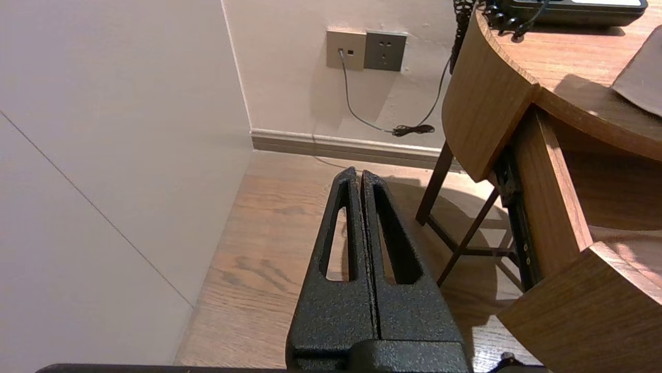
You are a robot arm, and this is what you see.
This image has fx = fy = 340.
true distance the surface at 128,244 to the surface at 196,80 = 320 millimetres
the surface at 196,80 camera distance = 628 millimetres
the surface at 128,244 depth value = 501 millimetres
